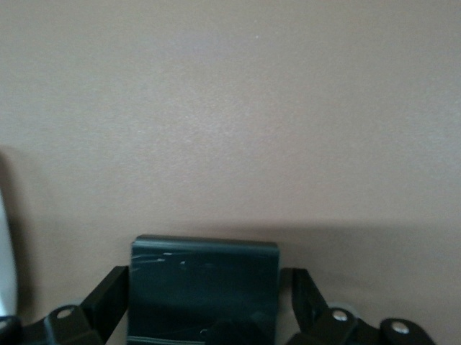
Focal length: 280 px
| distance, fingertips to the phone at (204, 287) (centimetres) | 3.3 |
